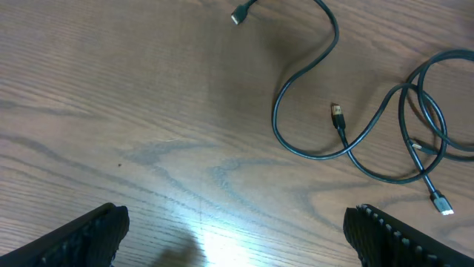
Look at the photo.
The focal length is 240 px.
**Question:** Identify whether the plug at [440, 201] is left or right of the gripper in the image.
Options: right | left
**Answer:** right

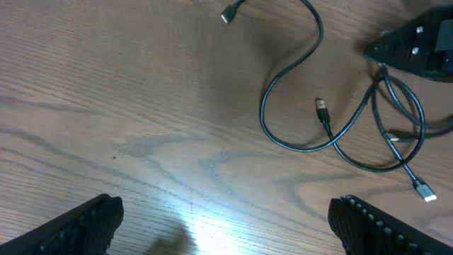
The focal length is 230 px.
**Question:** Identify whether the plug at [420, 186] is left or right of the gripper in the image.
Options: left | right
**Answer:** right

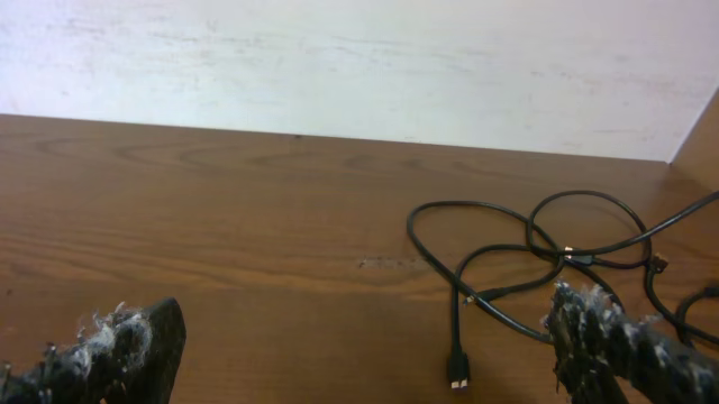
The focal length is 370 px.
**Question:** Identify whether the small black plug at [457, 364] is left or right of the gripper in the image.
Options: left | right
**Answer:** right

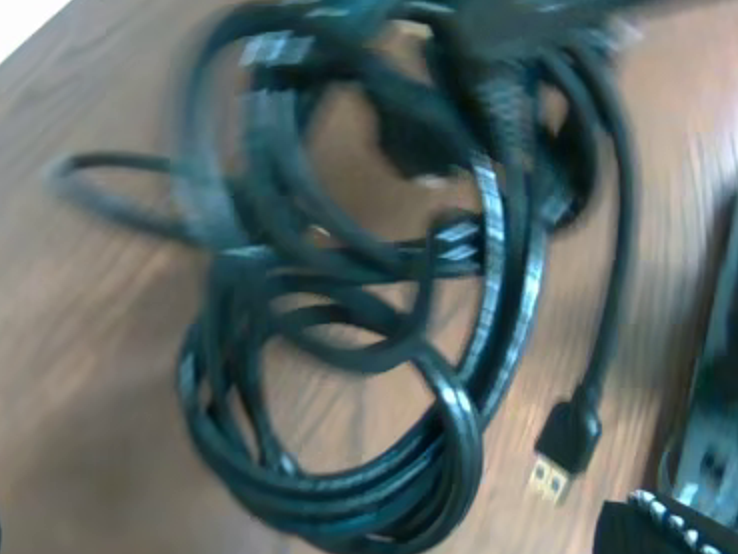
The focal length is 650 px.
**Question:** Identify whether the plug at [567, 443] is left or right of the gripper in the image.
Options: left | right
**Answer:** right

